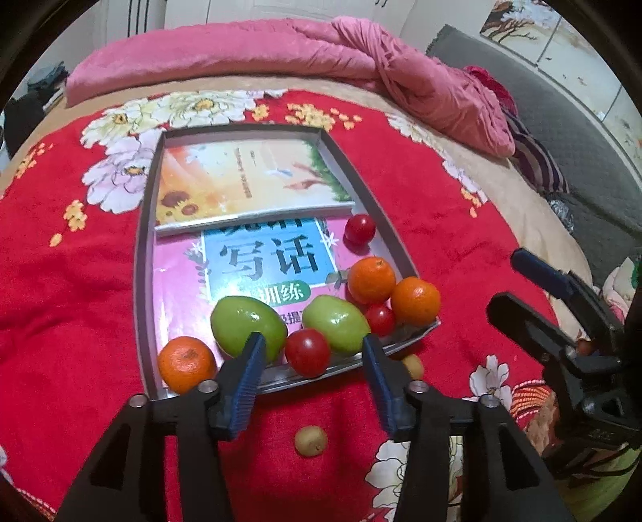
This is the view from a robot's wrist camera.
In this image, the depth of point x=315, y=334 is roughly 0.146 metres.
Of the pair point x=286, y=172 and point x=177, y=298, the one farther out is point x=286, y=172.
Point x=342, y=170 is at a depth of 0.286 metres.
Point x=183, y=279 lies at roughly 0.180 metres from the camera.
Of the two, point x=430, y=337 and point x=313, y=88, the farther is point x=313, y=88.
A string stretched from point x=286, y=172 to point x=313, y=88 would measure 0.397 metres.
